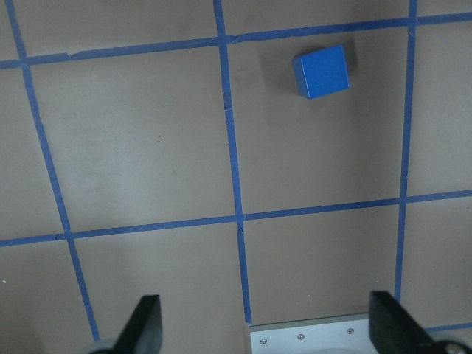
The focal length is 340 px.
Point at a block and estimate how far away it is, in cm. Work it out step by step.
Pixel: (320, 69)
Edge pixels: (316, 51), (327, 94)
Span in the image = sqrt((327 - 316)**2 + (94 - 51)**2) = 44 px
Physical span ~ 4.9 cm
Depth = focal length * physical span / span in the image = 340 * 4.9 / 44 = 37.9 cm
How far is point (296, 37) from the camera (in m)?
0.425
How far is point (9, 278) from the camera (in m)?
0.508
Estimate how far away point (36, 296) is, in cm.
52.0
